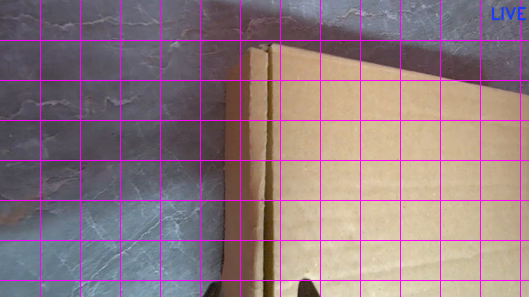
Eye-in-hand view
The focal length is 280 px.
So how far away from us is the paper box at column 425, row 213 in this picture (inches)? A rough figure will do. 6 in
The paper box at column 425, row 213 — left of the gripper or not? no
